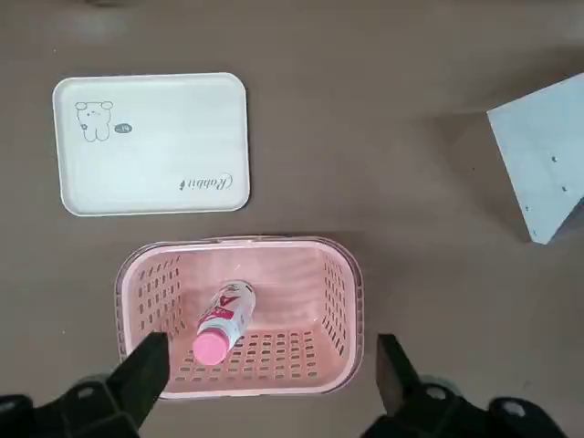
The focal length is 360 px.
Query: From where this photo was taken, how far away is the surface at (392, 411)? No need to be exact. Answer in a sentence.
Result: The camera is separated from the surface at (392, 411) by 10 cm.
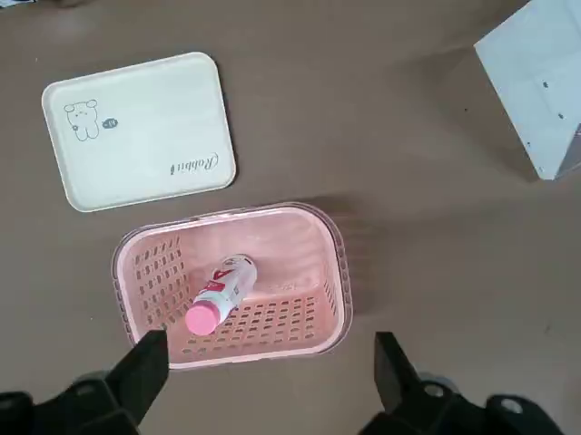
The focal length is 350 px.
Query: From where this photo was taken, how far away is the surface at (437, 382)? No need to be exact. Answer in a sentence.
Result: The camera is separated from the surface at (437, 382) by 10 cm.
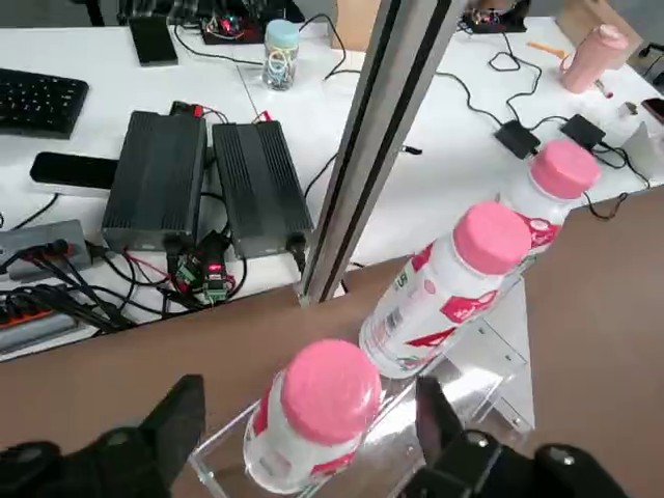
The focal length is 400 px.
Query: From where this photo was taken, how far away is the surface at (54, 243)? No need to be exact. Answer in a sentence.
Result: The camera is separated from the surface at (54, 243) by 53 cm.
